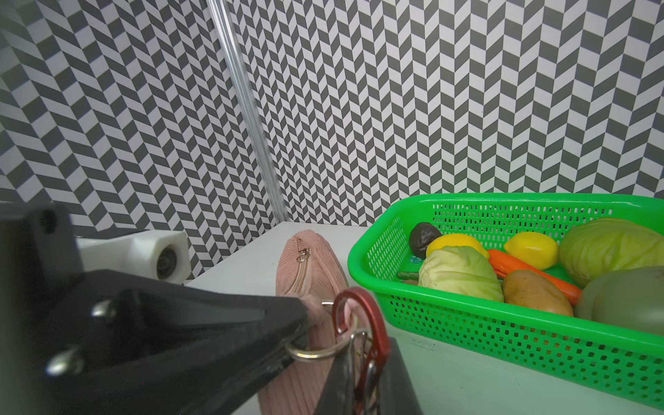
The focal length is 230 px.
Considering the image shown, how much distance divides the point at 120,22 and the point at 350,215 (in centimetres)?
58.9

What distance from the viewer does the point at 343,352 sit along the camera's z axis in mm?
78

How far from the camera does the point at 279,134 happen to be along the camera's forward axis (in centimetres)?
64.4

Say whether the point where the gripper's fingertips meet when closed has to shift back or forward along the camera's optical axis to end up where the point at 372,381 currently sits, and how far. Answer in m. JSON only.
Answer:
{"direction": "back", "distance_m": 0.027}

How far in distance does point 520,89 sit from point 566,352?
372 millimetres

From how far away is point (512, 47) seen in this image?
370mm

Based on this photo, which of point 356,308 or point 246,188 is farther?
point 246,188

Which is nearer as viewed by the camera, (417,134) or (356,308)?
(356,308)

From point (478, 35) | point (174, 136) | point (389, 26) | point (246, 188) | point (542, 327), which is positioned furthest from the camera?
point (246, 188)

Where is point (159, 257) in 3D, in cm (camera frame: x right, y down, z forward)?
(-10.6, 2.3, 13.4)

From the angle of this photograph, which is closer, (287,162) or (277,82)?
(277,82)

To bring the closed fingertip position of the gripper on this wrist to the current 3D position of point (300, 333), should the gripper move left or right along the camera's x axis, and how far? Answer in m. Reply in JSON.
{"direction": "left", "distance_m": 0.023}

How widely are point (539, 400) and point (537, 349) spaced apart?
1.65 inches

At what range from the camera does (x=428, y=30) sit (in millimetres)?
407

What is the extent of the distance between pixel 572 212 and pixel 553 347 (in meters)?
0.213

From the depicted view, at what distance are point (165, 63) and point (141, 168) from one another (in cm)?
21.4

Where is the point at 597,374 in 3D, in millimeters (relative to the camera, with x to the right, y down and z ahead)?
(217, 128, 196)

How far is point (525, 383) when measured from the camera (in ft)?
0.731

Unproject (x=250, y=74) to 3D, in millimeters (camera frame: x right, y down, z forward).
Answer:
(-242, -343, 610)

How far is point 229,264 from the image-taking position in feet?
1.884

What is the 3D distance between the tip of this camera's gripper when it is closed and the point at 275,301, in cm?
3.8

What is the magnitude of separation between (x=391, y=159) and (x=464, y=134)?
150 millimetres

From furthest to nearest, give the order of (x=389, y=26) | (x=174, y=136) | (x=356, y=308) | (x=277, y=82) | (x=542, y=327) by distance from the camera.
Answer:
(x=277, y=82), (x=174, y=136), (x=389, y=26), (x=542, y=327), (x=356, y=308)

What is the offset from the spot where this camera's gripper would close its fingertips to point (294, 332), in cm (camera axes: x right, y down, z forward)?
(-2.4, -0.5, 0.1)

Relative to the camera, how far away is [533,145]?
40.7 cm

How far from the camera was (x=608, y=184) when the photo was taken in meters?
0.380

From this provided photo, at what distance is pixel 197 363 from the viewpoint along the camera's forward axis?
0.071 m
